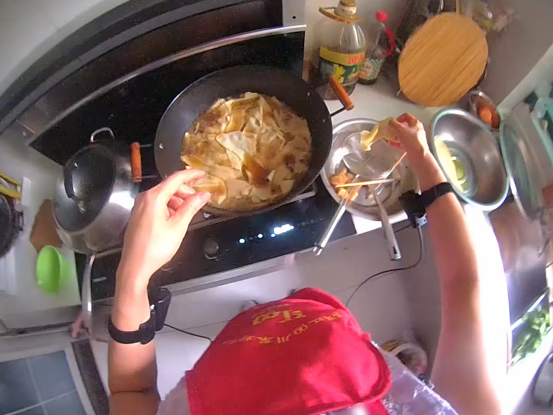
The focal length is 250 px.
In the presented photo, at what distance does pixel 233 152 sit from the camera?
610 millimetres

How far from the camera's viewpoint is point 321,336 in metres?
0.292

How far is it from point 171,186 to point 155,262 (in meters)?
0.090

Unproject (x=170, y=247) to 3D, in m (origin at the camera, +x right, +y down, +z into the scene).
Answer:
(-0.120, 0.044, 0.268)

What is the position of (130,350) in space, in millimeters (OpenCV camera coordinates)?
(-190, 184, 252)

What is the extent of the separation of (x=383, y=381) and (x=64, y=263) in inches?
33.13

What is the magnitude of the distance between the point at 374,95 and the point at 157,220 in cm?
93.3

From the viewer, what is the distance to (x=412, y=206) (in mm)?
423

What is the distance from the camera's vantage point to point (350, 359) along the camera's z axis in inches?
9.12

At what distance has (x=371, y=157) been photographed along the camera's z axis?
68.0cm

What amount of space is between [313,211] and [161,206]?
0.479 metres

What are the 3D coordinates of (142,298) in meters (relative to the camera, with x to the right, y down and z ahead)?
(-0.162, 0.107, 0.261)

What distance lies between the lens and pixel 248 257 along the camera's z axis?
2.116 ft

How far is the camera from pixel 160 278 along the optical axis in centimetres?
62.3

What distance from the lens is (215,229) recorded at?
0.651 metres

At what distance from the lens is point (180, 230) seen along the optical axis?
0.908 ft
